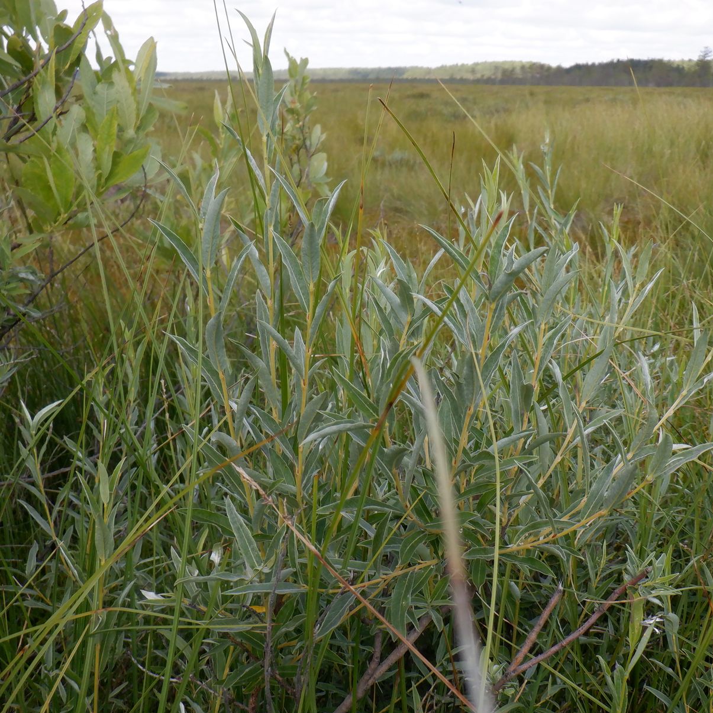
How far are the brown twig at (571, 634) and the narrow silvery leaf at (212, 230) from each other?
18 inches
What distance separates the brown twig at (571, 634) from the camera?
33 inches
